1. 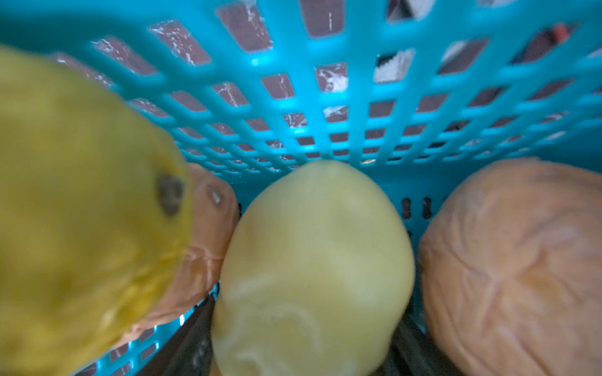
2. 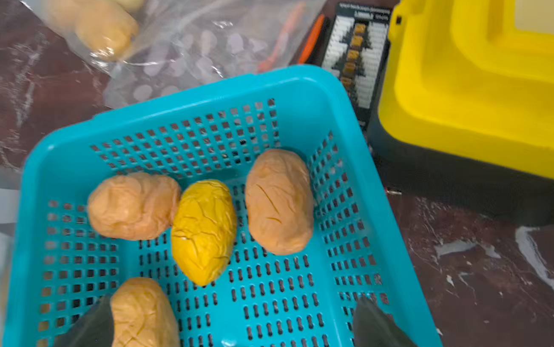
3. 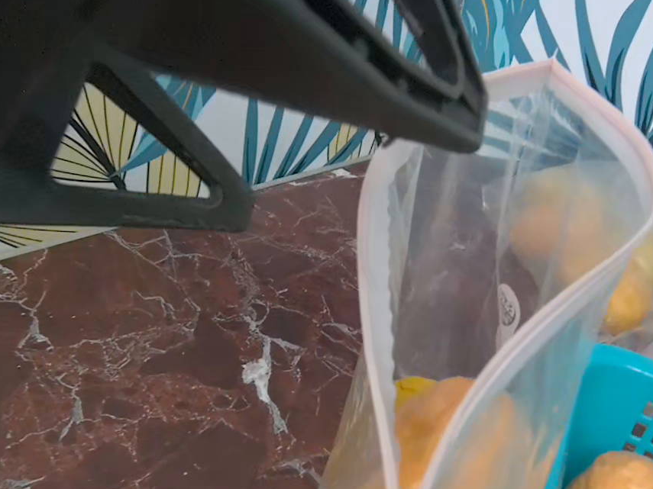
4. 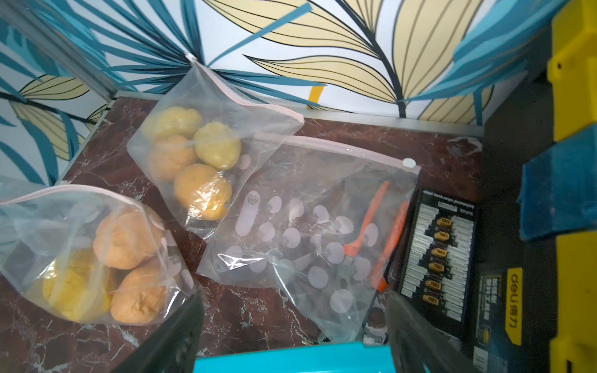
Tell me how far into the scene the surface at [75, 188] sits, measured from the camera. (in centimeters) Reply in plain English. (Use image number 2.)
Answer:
Maybe 23.7 centimeters.
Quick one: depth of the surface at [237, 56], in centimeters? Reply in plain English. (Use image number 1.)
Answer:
It's 5.3 centimeters away.
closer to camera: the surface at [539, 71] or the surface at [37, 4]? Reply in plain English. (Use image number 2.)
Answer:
That would be the surface at [539, 71].
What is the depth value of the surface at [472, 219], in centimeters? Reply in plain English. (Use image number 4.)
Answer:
About 24.7 centimeters.
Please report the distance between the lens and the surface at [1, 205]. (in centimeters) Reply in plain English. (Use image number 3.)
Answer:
14.3 centimeters.
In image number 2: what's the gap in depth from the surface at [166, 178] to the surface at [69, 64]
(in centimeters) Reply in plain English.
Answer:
by 9.7 centimeters
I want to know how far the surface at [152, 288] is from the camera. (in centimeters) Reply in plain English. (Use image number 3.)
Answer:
The surface at [152, 288] sits about 45.1 centimeters away.
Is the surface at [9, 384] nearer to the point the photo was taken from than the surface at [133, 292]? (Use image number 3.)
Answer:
Yep
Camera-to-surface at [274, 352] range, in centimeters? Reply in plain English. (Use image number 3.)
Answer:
That's 39.8 centimeters.
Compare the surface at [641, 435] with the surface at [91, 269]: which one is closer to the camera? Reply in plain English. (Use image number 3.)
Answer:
The surface at [641, 435] is nearer the lens.
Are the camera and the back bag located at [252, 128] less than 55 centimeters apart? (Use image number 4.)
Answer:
Yep
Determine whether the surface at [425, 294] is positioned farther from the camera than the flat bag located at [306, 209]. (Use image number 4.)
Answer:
Nope
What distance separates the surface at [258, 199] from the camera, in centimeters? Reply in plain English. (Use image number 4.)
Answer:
Its depth is about 31.9 centimeters.
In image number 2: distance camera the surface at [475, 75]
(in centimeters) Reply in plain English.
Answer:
I'd estimate 14.0 centimeters.
